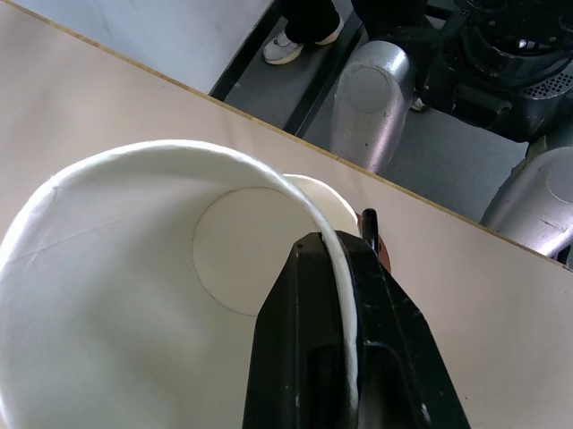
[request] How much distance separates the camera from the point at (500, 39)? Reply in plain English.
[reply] The point at (500, 39) is at a depth of 327 mm.
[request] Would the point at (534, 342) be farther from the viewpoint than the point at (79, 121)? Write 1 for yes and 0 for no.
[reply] 0
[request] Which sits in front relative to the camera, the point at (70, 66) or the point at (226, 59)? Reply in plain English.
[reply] Depth-wise, of the point at (70, 66) and the point at (226, 59), the nearer is the point at (70, 66).
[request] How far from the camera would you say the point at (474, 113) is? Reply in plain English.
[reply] From the lens, the point at (474, 113) is about 396 mm away.
